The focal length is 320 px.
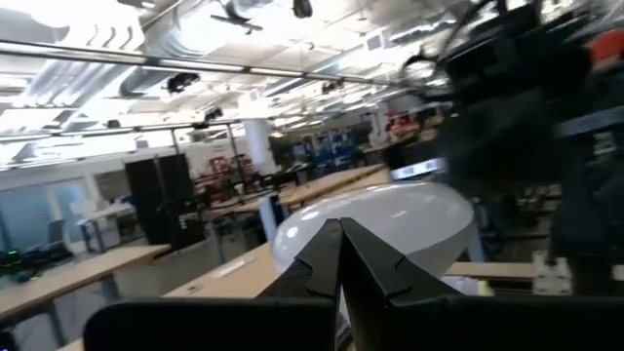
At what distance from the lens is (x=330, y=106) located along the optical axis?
18.670 feet

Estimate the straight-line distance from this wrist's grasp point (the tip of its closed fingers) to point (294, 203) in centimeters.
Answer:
239.8

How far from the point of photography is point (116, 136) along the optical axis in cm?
474.5

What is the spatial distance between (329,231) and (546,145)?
0.520 ft

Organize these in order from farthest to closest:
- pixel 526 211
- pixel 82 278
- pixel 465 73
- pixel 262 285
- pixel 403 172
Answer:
pixel 526 211
pixel 82 278
pixel 262 285
pixel 403 172
pixel 465 73

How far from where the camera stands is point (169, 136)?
5087 millimetres

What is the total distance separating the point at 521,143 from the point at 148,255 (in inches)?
91.09

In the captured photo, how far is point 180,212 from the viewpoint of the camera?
3.527 meters

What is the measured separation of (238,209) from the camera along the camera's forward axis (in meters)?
3.024

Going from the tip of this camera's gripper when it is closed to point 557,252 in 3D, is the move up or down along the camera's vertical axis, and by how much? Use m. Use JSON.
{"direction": "down", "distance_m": 0.109}

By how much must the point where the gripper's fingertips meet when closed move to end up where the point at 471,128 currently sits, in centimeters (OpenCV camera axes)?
(9.0, -5.1, 9.1)

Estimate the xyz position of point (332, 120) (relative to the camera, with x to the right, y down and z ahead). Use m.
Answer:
(0.339, -1.032, 5.667)

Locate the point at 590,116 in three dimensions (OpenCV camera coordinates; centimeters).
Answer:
(15.8, -3.5, 17.9)

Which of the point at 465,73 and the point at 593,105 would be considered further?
the point at 465,73

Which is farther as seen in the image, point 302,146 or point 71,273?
point 302,146

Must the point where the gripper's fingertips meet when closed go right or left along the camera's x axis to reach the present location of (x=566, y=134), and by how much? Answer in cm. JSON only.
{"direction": "right", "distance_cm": 13.5}

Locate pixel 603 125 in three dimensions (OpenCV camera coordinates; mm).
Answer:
(163, -30, 176)

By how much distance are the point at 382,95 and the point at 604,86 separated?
577.6cm

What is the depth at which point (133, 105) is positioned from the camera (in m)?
4.876

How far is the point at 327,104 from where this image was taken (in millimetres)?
5676

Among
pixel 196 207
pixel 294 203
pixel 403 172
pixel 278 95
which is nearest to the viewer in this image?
pixel 403 172

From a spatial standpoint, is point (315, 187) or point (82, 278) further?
point (315, 187)

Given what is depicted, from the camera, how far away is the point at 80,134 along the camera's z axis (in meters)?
4.547

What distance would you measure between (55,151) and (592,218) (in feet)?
18.668

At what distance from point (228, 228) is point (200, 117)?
2.572m

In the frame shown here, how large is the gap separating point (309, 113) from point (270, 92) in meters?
0.779

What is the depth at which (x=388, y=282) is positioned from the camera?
63 mm
